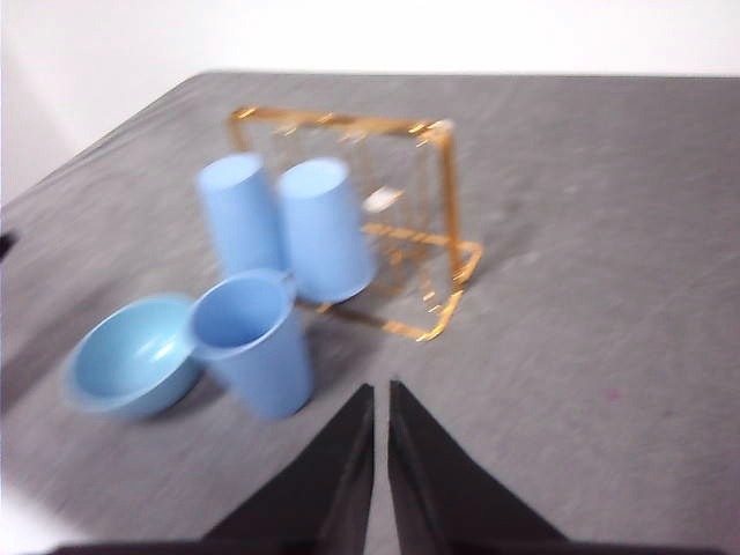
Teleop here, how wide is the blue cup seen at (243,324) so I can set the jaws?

Approx. 79 mm.

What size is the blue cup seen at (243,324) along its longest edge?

Approx. 125 mm.

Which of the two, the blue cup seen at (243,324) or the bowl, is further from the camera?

The bowl.

